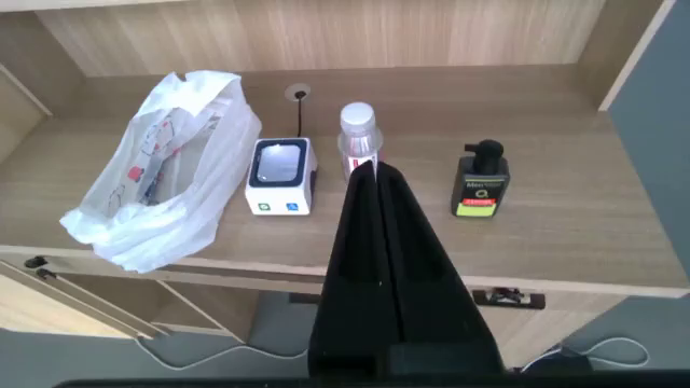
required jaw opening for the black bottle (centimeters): 6.5
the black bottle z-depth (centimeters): 46.2
